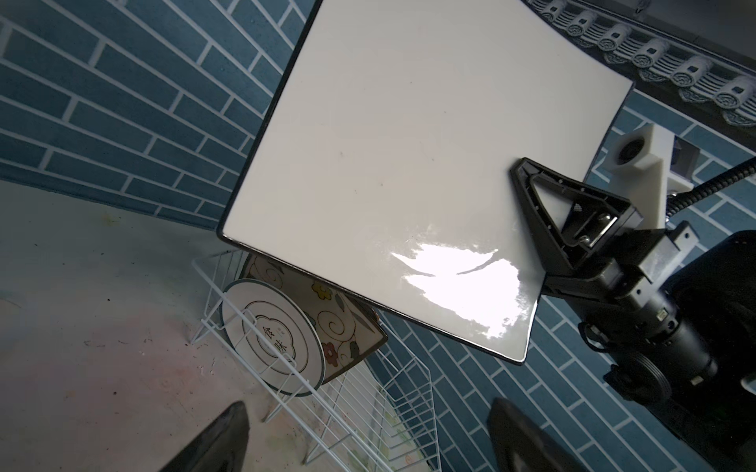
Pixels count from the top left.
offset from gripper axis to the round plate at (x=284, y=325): 4.2 inches left, then 5.8 inches down.
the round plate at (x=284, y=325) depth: 14.0 inches.
